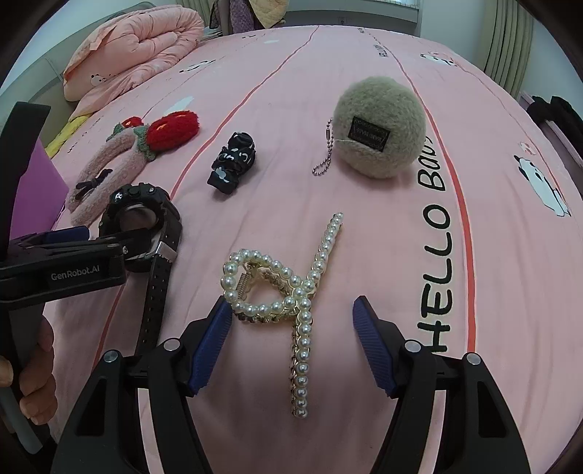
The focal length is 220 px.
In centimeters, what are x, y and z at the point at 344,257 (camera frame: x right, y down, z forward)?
(3.1, 0.5, 13.2)

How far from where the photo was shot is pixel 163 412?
0.141 ft

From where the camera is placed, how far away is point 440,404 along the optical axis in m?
0.082

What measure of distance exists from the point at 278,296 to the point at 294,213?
2.24 inches

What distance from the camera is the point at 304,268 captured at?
131 millimetres

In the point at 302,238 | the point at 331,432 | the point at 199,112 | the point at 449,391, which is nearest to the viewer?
the point at 449,391

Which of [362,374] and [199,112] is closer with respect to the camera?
[362,374]

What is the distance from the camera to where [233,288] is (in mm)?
95

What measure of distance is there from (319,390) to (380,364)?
0.042 m

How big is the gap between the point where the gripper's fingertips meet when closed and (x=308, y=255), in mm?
34

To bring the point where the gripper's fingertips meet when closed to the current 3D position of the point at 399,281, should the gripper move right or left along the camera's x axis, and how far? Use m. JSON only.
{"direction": "right", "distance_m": 0.061}

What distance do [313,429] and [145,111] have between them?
0.560 meters

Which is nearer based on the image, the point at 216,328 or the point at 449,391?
the point at 449,391

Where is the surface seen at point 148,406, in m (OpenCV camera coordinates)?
(-0.093, 0.101, 0.095)

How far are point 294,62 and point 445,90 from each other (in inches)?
11.73

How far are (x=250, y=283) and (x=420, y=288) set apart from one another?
10.0 cm

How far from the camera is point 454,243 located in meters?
0.126

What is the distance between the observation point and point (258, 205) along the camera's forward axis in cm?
15.5

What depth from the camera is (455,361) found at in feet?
0.212

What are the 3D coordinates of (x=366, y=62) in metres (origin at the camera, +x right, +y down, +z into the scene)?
(0.152, -0.384, 0.322)

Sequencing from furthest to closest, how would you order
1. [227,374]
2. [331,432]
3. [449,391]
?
1. [227,374]
2. [331,432]
3. [449,391]

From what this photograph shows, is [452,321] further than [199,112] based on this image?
No

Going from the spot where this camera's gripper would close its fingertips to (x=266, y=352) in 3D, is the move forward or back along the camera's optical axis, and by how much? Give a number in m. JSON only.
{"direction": "back", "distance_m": 0.018}

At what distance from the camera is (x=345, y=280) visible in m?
0.125

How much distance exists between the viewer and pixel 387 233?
0.135 metres

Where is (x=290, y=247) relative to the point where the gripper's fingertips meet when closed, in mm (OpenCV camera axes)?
(-2, -37, 9)

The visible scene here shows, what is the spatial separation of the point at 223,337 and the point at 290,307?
3.8 centimetres
